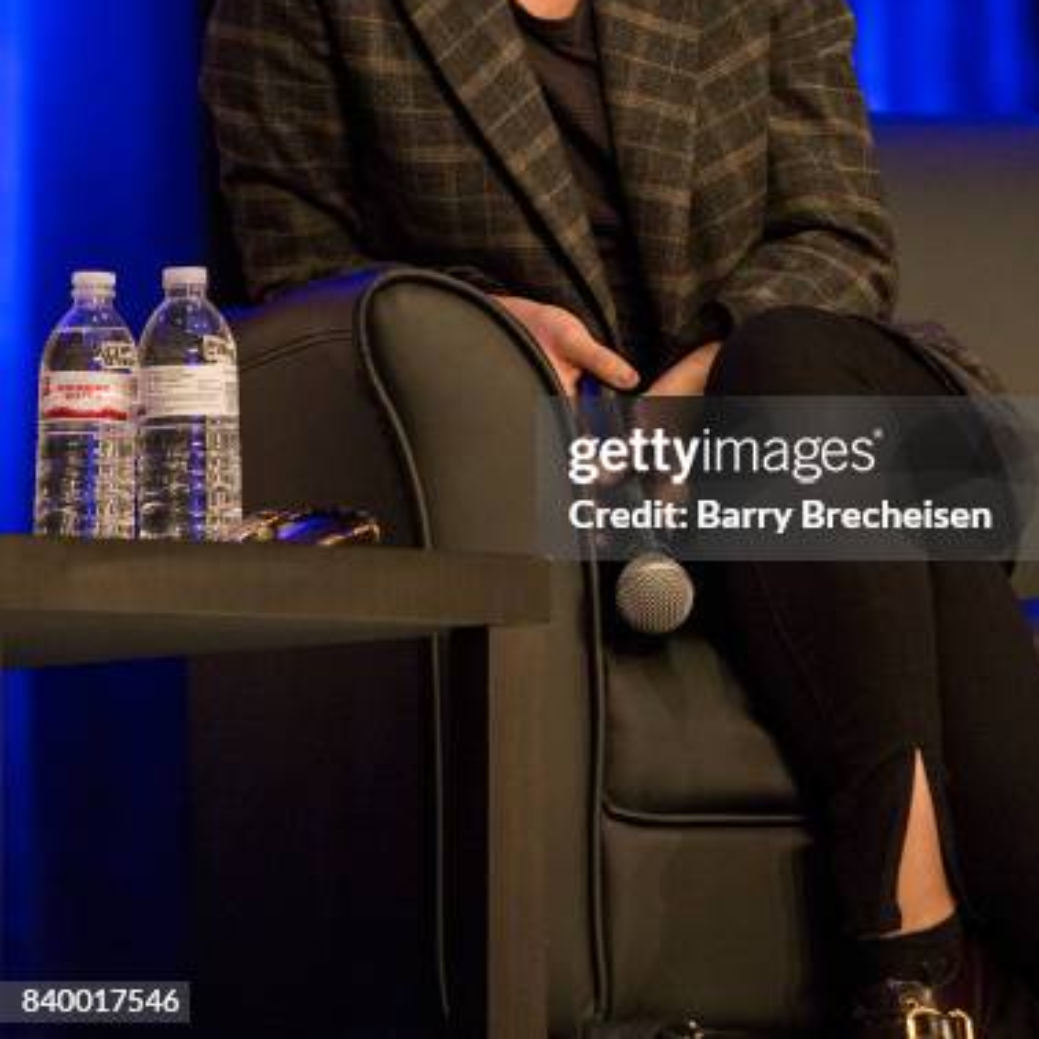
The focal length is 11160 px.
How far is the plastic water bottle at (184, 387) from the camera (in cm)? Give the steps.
Opposite edges: (191, 266), (189, 541)
Actual size ≈ 18.4 cm
Size in pixels = √((191 - 189)² + (541 - 266)²) = 275 px
Distance from the camera = focal length · actual size / size in pixels = 11160 · 18.4 / 275 = 746.7 cm
